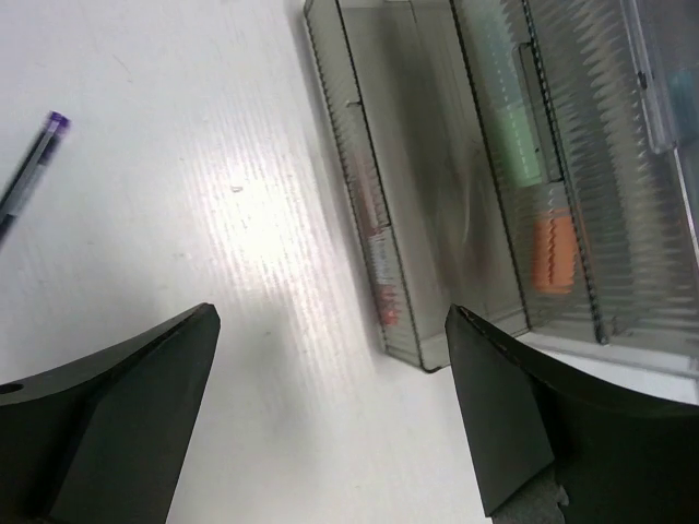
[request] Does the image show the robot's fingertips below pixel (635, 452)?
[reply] No.
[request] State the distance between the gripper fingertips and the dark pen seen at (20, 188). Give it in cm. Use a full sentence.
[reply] The Euclidean distance from the gripper fingertips to the dark pen seen at (20, 188) is 18.8 centimetres.
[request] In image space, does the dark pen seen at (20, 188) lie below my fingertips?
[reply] No.
